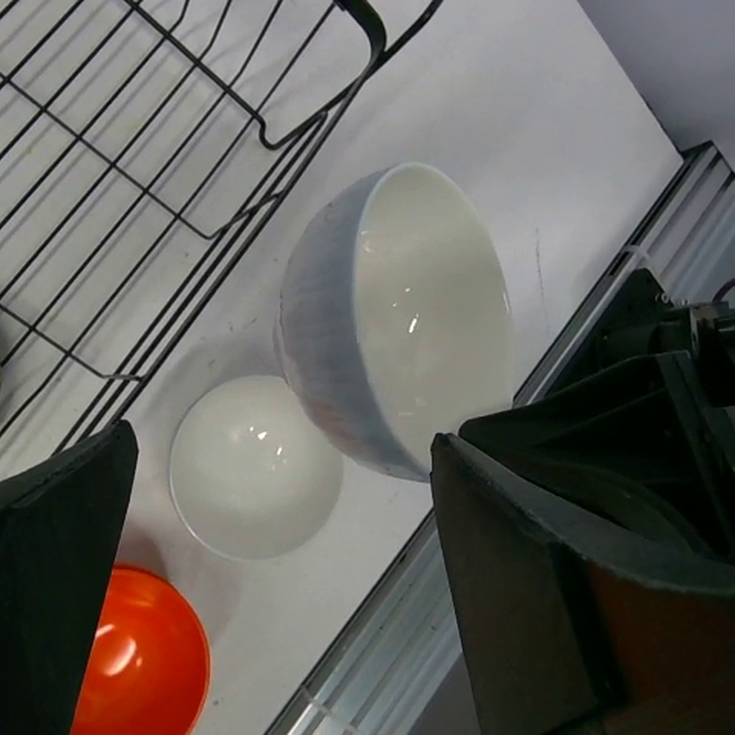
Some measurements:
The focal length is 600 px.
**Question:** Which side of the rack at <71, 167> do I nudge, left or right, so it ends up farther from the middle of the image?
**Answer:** right

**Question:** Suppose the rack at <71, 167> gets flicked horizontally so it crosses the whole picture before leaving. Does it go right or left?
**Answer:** right

